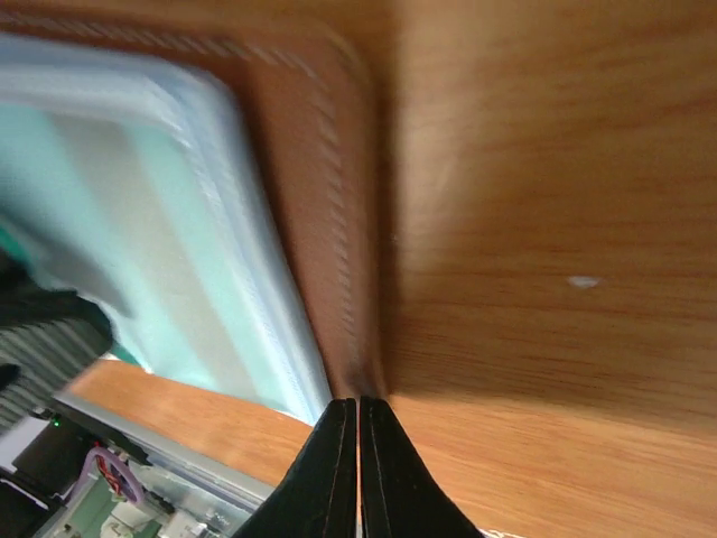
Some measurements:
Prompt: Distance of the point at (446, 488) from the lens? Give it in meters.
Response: 0.128 m.

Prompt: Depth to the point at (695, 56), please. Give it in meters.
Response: 0.033 m.

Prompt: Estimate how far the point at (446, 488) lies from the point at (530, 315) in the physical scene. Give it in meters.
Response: 0.088 m.

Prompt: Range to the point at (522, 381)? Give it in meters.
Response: 0.073 m.

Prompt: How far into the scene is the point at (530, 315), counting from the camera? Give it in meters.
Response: 0.061 m.

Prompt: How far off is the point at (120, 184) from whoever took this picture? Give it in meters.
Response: 0.073 m.

